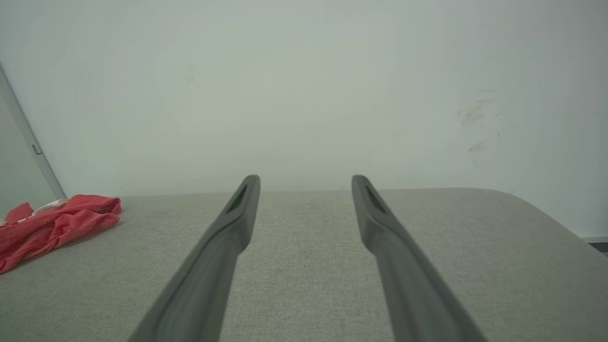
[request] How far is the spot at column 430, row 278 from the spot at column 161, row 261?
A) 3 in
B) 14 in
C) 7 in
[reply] B
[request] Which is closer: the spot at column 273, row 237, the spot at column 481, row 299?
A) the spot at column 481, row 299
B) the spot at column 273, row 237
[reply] A
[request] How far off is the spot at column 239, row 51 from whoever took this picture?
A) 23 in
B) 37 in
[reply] A
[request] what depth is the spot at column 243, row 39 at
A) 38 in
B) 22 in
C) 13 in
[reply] B
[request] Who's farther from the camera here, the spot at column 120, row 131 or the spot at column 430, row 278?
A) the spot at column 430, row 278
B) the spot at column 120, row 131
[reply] B
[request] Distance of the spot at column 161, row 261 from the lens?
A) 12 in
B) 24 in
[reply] A
